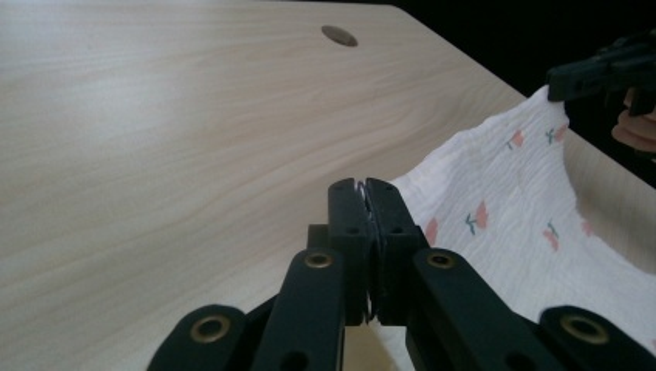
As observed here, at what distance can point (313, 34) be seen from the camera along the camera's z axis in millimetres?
384

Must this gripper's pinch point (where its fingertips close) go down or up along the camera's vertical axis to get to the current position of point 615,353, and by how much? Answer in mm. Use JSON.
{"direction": "down", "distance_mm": 18}

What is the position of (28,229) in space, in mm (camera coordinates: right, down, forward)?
(-130, 19, 145)

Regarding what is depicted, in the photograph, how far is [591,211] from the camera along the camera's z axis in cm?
34.7

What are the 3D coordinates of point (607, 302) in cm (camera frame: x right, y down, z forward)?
(20.5, 8.6, 24.5)

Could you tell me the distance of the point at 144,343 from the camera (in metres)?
0.133

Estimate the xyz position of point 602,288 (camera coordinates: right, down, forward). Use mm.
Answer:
(209, 78, 253)

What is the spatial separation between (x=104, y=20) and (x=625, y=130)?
463 millimetres

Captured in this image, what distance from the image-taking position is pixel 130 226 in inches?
6.37

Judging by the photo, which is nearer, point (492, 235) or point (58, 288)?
point (58, 288)

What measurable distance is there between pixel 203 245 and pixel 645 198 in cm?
53.2

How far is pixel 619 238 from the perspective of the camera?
32.9 cm

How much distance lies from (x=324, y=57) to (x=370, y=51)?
3.44 inches

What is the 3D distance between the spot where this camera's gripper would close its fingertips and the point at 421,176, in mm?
81

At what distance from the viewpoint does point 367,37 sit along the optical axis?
0.441 meters

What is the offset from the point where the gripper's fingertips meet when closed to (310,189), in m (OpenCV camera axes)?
(-0.021, -0.005, 0.108)

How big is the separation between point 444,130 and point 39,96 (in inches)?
12.85

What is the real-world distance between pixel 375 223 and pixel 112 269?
0.125 m

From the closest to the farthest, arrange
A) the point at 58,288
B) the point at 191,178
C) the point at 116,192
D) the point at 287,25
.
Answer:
the point at 58,288
the point at 116,192
the point at 191,178
the point at 287,25

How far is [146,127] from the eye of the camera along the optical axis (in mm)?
205

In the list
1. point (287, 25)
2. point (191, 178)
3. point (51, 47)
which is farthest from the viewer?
point (287, 25)

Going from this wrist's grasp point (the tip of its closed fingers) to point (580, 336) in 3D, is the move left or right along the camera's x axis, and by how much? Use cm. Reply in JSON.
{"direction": "right", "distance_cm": 3.1}

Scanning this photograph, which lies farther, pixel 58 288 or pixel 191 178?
pixel 191 178

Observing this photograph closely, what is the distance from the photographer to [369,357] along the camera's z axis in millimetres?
162

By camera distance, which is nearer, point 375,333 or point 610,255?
point 375,333

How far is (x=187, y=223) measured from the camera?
17.4cm

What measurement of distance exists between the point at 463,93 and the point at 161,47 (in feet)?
1.150
